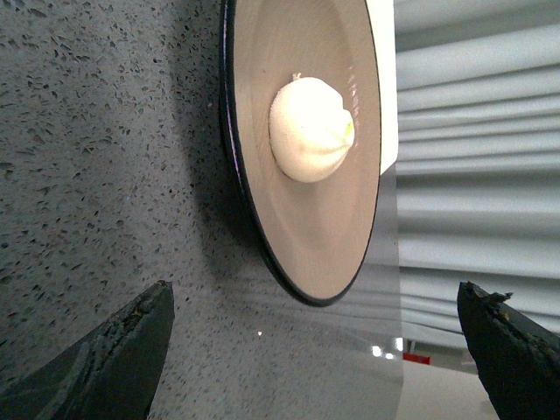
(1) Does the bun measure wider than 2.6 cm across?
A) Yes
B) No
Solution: A
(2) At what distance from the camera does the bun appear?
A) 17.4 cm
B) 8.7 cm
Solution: A
